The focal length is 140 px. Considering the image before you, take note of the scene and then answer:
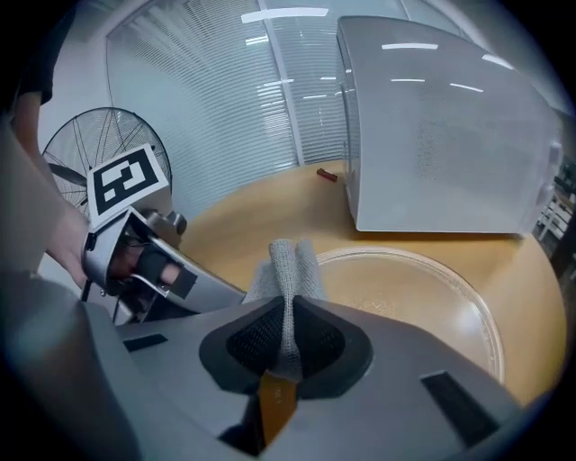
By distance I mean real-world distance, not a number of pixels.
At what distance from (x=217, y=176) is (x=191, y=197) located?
9.46 inches

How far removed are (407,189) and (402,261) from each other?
83 mm

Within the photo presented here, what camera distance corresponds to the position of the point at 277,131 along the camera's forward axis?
2.087ft

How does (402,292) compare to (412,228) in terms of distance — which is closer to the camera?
(402,292)

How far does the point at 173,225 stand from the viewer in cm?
10.7

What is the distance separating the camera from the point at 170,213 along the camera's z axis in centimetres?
11.2

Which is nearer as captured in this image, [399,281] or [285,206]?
[399,281]

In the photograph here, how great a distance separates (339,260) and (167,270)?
0.567 ft

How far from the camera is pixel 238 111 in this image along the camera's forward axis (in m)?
0.55

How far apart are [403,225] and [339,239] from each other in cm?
9.0

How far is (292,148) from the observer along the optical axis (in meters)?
0.69

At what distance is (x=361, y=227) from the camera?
165 millimetres

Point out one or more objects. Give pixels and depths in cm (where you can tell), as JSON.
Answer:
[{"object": "grey cloth", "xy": [286, 262], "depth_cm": 11.4}, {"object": "glass plate", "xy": [433, 296]}]

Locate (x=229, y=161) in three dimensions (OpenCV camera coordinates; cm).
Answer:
(-33.6, -38.8, 68.5)

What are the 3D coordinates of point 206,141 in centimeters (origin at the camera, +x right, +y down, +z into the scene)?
(-45.1, -48.7, 60.4)

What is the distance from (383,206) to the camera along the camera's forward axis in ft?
0.46

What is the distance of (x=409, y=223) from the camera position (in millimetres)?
140

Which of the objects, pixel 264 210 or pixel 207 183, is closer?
pixel 264 210
